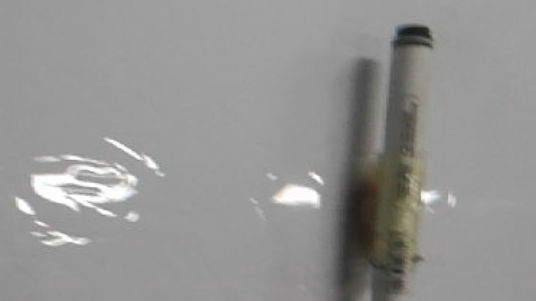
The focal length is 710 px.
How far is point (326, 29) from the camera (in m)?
0.27
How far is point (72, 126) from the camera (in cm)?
22.6
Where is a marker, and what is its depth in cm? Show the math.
Pixel: (402, 164)
Endpoints: (379, 201), (421, 204)
Span in pixels = √((421 − 379)² + (204 − 201)²) = 42 px
Actual span ≈ 1.5 cm
Distance = focal length × actual span ÷ span in pixels = 710 × 1.5 ÷ 42 = 25.4 cm
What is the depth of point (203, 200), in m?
0.25
